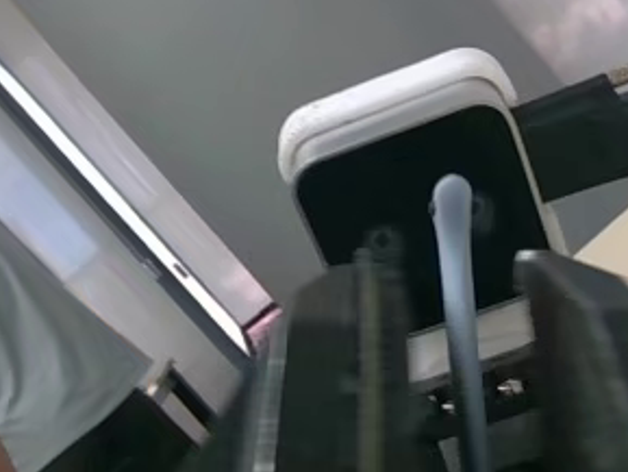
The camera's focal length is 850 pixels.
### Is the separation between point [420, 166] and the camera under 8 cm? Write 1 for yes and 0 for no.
0

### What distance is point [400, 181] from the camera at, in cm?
The camera is 15.4 cm from point [400, 181].

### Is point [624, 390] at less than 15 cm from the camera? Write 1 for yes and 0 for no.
1

